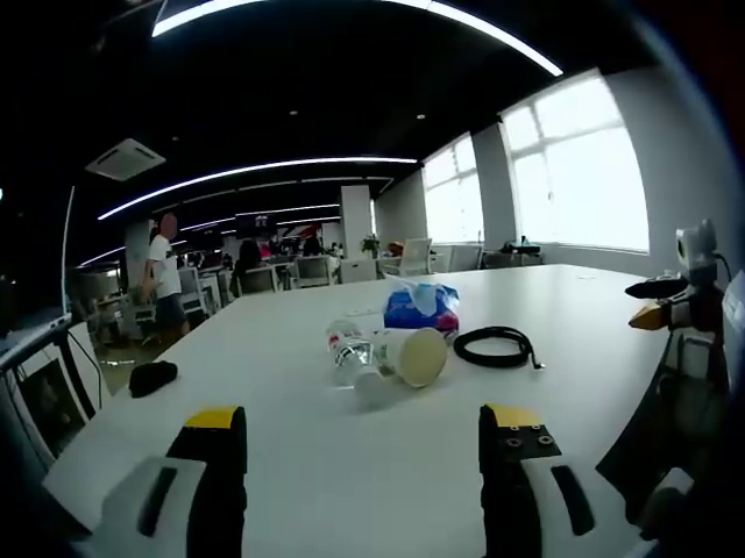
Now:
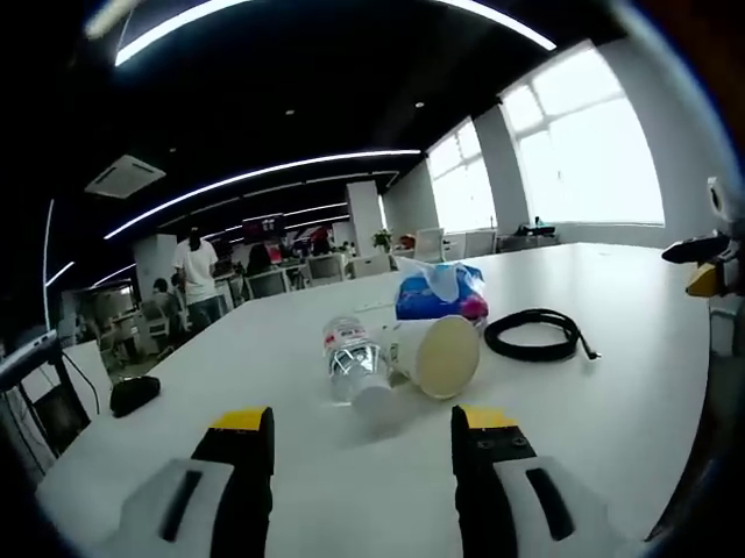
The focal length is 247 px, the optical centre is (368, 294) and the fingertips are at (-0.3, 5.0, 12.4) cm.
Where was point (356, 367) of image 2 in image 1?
[356, 360]
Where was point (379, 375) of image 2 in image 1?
[373, 366]
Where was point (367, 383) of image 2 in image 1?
[365, 370]
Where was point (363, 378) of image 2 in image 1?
[362, 368]
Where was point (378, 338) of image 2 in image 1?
[371, 340]
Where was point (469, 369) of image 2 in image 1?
[438, 368]
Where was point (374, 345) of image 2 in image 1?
[369, 345]
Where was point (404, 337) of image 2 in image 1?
[391, 341]
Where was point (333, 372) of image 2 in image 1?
[338, 363]
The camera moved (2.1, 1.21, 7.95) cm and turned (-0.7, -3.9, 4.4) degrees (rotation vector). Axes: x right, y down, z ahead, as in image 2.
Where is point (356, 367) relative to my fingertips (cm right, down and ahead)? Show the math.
Same point in image 1: (356, 360)
Lens distortion: small
Corrected for the turn = (356, 360) rotated by (0.7, 3.9, -4.4) degrees = (378, 357)
Parallax in x = 378 − 356 = 22 px
Pixels from centre = 378 − 368 = 10 px
Depth = (focal length × move right − pixels from centre × move ahead) / parallax = (247 × 2.1 − 10 × 7.95) / 22 = (518.7 − 79.5) / 22 = 439.2 / 22 = 20.0 cm
Right of the camera ≈ -1.0 cm
Down from the camera ≈ 6.1 cm
Offset = (right, down, depth) − fingertips = (-1.0, 6.1, 20.0) − (-0.3, 5.0, 12.4) = (-0.7, 1.1, 7.6) cm
If I closed now, would that point be between the fingertips? no
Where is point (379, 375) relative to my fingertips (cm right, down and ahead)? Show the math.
Same point in image 1: (373, 366)
Lens distortion: small
Corrected for the turn = (373, 366) rotated by (0.7, 3.9, -4.4) degrees = (395, 362)
Parallax in x = 395 − 379 = 16 px
Pixels from centre = 395 − 368 = 27 px
Depth = (focal length × move right − pixels from centre × move ahead) / parallax = (247 × 2.1 − 27 × 7.95) / 16 = (518.7 − 214.65) / 16 = 304.05 / 16 = 19.0 cm
Right of the camera ≈ 0.9 cm
Down from the camera ≈ 6.5 cm
Offset = (right, down, depth) − fingertips = (0.9, 6.5, 19.0) − (-0.3, 5.0, 12.4) = (1.2, 1.5, 6.6) cm
If I closed now, would that point be between the fingertips? no
